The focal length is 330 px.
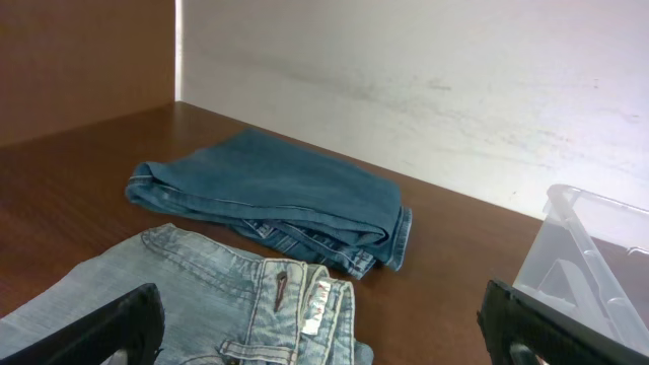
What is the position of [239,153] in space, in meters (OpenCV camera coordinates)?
(-0.130, -0.046, 0.501)

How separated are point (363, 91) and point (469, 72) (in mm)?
175

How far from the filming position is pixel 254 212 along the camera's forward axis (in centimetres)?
35.0

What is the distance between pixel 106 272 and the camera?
0.871 ft

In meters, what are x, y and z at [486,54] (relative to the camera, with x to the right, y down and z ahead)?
(0.248, -0.200, 0.505)

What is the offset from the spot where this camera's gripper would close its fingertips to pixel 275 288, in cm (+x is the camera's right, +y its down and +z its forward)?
(-3.8, 4.8, 16.0)

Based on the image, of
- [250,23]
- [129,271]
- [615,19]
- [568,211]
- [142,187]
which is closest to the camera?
[129,271]

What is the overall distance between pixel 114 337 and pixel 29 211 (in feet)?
1.250

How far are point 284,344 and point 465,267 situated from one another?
27.6 centimetres

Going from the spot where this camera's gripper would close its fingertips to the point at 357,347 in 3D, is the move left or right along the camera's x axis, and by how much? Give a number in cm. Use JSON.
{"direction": "right", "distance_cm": 2.5}

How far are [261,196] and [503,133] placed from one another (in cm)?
41.6

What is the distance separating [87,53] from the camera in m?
0.512

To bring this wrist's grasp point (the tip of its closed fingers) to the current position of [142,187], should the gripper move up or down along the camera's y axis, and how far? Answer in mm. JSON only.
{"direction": "up", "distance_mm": 30}

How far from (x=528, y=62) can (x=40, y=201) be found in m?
0.666

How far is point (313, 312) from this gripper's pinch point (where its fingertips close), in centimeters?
16.4

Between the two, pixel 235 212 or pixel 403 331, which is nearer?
pixel 403 331

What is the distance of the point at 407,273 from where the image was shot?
0.382 meters

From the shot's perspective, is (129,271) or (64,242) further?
(64,242)

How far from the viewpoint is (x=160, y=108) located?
666 mm

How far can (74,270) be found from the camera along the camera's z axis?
0.264 m

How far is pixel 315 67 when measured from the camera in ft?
1.977

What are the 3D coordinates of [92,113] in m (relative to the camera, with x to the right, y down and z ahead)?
(-0.393, -0.119, 0.550)

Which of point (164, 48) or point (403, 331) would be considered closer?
point (403, 331)

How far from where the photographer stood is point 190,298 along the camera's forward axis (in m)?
0.260

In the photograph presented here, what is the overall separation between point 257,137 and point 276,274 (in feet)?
1.143

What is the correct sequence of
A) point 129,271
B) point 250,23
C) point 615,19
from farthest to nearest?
point 250,23 → point 615,19 → point 129,271

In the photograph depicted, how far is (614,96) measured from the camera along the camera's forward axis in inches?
18.60
